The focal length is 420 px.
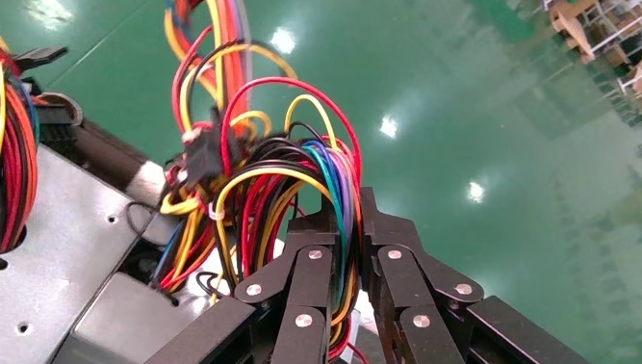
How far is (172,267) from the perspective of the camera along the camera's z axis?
0.212m

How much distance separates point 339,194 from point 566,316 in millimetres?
2276

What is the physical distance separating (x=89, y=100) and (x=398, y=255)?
3.906 feet

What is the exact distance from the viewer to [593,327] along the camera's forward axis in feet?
6.797

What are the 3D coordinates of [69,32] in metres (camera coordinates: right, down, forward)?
(-0.685, -0.408, 1.146)

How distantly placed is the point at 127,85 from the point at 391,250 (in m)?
1.231

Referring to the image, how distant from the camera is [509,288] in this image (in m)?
1.843

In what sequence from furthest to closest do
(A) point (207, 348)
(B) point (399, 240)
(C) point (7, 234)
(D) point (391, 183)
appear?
(D) point (391, 183)
(C) point (7, 234)
(B) point (399, 240)
(A) point (207, 348)

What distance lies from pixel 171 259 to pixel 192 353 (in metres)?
0.139

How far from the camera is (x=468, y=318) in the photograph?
94 millimetres

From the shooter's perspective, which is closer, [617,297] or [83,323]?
[83,323]

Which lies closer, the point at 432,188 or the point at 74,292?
the point at 74,292

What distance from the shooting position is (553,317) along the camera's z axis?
1925mm

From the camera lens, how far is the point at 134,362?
0.616 ft

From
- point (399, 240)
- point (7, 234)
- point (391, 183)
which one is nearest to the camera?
point (399, 240)

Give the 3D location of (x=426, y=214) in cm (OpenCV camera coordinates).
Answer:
(44.4, 13.6, 176.1)

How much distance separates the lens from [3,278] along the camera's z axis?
0.169 m

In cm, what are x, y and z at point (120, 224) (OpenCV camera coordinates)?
(-10.0, 2.1, 20.8)

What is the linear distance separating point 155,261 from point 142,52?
1.192 metres

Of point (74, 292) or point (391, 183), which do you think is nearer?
point (74, 292)

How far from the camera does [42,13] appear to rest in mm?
1129

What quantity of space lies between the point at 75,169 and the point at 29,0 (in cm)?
122.0

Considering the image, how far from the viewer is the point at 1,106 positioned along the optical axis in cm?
18.2
